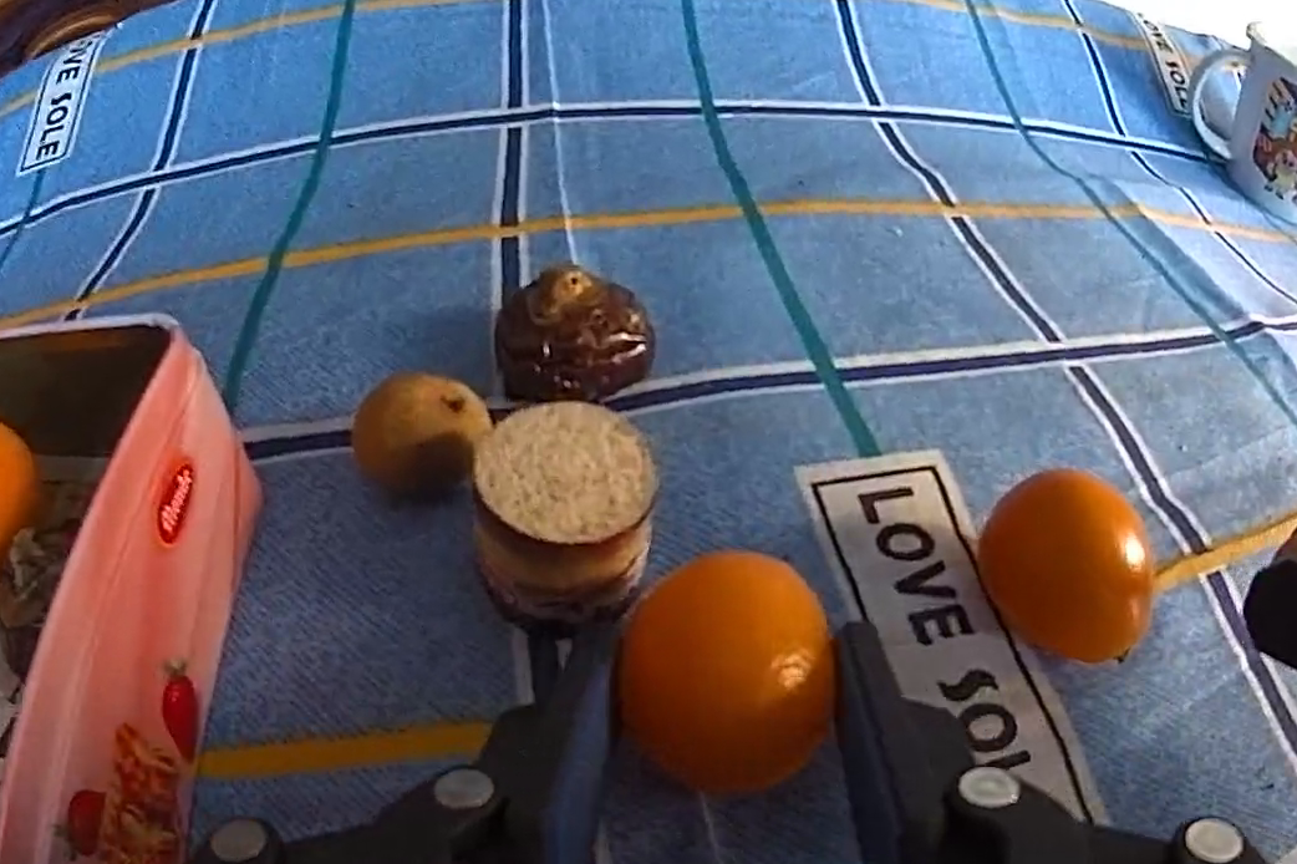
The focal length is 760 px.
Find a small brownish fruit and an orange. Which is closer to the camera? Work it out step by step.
Small brownish fruit: pixel (417, 431), depth ≈ 14.2 cm
Orange: pixel (727, 671), depth ≈ 10.4 cm
Compare the depths: 10.4 < 14.2
Closer: orange
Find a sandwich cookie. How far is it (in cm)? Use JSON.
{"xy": [564, 514], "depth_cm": 12.2}
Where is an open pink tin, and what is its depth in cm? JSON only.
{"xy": [127, 598], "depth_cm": 9.4}
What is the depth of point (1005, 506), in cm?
14.3
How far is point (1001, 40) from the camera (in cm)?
34.0
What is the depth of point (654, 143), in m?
0.270
